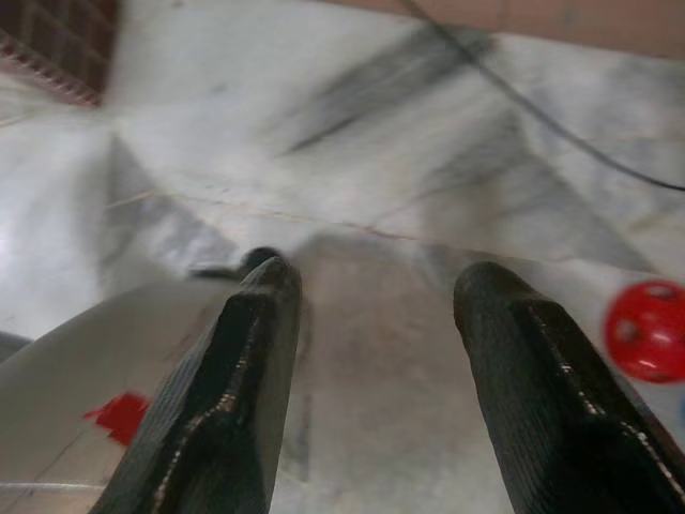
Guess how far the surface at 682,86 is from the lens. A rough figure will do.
659mm
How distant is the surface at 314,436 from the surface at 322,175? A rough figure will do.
382mm
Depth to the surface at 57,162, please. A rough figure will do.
639mm
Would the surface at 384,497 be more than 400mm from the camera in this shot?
Yes
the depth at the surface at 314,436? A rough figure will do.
630mm
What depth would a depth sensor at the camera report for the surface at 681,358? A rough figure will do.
587mm
